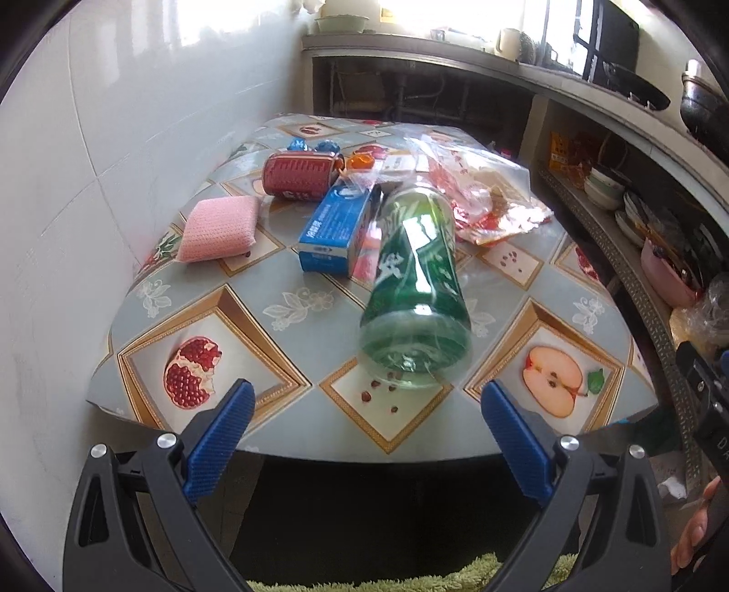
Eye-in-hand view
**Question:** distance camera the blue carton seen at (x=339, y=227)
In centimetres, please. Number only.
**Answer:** 24.5

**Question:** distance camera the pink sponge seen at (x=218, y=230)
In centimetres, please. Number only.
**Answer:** 24.7

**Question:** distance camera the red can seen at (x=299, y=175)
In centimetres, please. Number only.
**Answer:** 29.1

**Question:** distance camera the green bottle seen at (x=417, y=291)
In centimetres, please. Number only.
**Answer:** 15.2

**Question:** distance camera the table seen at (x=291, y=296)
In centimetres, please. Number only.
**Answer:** 23.5

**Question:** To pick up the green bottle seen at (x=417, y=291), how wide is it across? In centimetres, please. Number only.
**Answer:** 5.6

